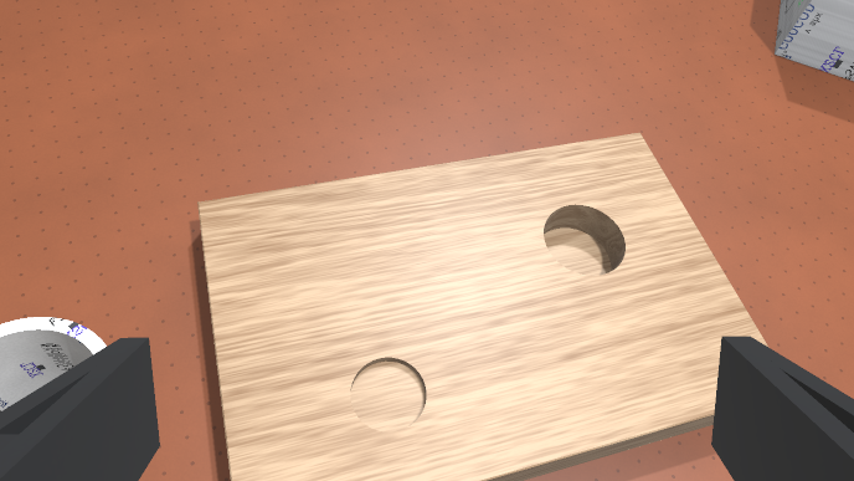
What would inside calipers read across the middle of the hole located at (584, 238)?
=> 36mm
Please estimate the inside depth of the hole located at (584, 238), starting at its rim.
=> 19mm
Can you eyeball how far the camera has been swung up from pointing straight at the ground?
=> 33 degrees
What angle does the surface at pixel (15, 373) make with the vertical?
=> 1 degree
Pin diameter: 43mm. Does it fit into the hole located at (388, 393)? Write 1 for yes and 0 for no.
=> 0
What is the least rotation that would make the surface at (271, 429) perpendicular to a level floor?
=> 90 degrees
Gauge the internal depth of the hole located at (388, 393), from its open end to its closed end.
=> 4mm
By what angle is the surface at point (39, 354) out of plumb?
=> 1 degree
